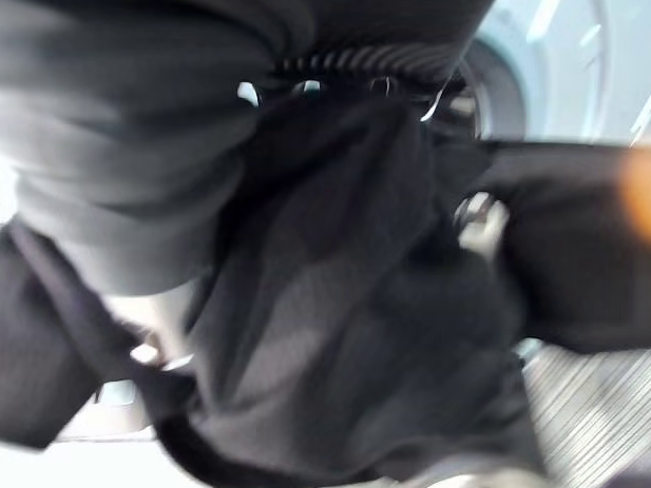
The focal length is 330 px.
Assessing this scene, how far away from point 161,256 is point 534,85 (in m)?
0.370

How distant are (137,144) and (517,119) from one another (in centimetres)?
38.5

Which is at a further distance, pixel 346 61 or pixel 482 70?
pixel 482 70

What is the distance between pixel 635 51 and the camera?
0.335 meters

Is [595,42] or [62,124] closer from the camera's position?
[62,124]

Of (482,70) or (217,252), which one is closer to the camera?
(217,252)

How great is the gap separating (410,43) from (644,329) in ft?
0.749

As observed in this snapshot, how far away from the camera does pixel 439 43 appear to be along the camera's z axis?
8.2cm

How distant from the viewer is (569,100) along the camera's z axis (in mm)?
339

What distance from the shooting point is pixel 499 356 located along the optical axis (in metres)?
0.168

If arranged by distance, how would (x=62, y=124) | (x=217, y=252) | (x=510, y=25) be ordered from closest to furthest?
(x=62, y=124) → (x=217, y=252) → (x=510, y=25)

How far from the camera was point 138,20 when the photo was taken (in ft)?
0.114

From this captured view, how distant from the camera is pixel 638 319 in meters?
0.201

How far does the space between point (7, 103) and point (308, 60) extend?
0.210 ft

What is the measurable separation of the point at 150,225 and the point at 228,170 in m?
0.017

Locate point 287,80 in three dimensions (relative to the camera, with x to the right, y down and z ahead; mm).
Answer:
(-10, -42, 88)

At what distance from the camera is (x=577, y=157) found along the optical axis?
7.80 inches

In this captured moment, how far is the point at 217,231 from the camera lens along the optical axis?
6.8 cm

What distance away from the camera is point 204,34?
1.61 inches

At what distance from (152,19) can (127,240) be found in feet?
0.117

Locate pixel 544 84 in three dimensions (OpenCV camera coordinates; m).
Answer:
(0.200, -0.146, 0.324)

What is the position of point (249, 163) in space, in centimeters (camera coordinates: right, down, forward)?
(-1.7, -1.8, 7.5)

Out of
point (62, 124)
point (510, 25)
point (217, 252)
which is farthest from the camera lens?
point (510, 25)
